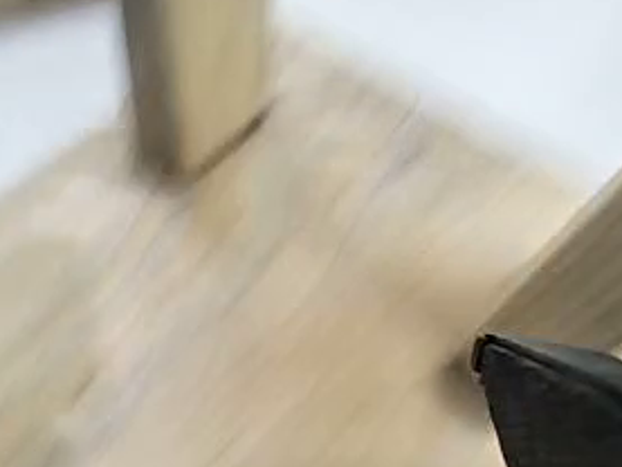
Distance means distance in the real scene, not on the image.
(1) How distant is the spot at pixel x=376, y=117 from the spot at pixel x=230, y=178? A rough figure will do.
Solution: Looks like 5 centimeters.
(2) How far into the scene is the spot at pixel x=319, y=400, counting from the camera? A rough figure will do.
Solution: It's 14 centimeters away.
(3) I'm trying to figure out if the spot at pixel x=558, y=400 or the spot at pixel x=102, y=299 is closer to the camera. Which?
Solution: The spot at pixel x=558, y=400 is nearer.
(4) Compute the depth of the spot at pixel x=376, y=117 in camera coordinates. A rough figure will do.
Solution: About 20 centimeters from the camera.
(5) As seen in the photo, which lies farther from the camera: the spot at pixel x=131, y=5 or the spot at pixel x=542, y=445?
Solution: My answer is the spot at pixel x=131, y=5.
(6) the depth at the spot at pixel x=230, y=178? A rough figure will do.
Solution: 18 centimeters or so.
